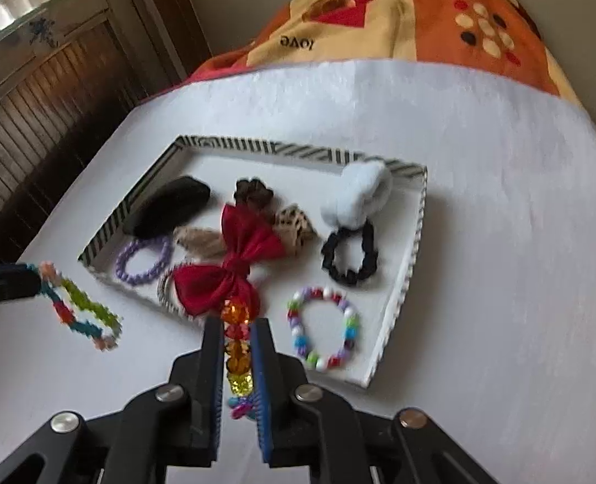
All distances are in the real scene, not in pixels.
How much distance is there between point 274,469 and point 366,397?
0.088 metres

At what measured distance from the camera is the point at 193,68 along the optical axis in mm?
780

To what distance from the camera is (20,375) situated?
0.271 meters

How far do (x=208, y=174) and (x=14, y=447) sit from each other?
1.374ft

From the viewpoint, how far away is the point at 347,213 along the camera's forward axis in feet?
1.004

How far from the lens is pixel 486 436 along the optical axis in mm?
202

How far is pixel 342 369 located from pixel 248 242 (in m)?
0.137

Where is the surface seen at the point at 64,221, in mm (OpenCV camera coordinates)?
(-348, -32, 419)

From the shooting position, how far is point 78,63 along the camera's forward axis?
0.499 meters

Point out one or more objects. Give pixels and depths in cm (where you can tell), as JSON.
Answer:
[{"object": "orange blanket", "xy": [412, 13], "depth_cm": 43.5}, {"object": "tray", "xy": [404, 272]}, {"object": "black clip", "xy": [170, 203], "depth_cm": 36.1}, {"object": "bead bracelet", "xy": [324, 327]}, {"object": "purple bracelet", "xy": [145, 258]}, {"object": "black scrunchie", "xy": [349, 258], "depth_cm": 31.6}]

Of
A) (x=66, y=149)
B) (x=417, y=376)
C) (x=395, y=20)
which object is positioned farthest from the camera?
(x=66, y=149)

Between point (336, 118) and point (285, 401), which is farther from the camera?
point (336, 118)

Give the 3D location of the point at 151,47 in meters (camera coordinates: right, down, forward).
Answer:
(-0.334, -0.481, 0.669)

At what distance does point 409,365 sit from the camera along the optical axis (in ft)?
0.821

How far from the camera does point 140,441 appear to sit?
2.10 inches

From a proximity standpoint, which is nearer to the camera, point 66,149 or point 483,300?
point 483,300

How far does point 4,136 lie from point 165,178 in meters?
0.336

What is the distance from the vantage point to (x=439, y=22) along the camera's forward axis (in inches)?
16.43
